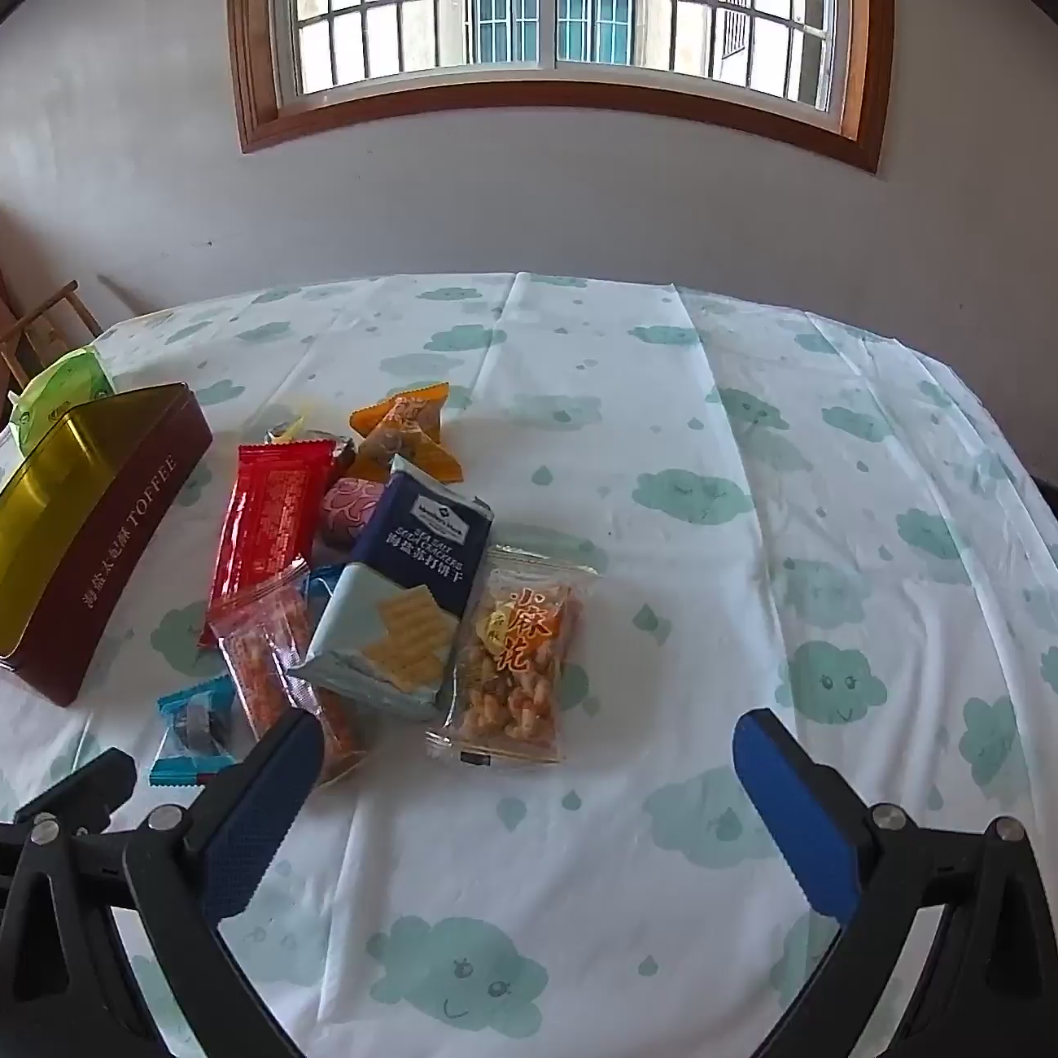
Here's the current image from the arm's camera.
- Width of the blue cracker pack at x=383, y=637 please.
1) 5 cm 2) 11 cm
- 1) 5 cm
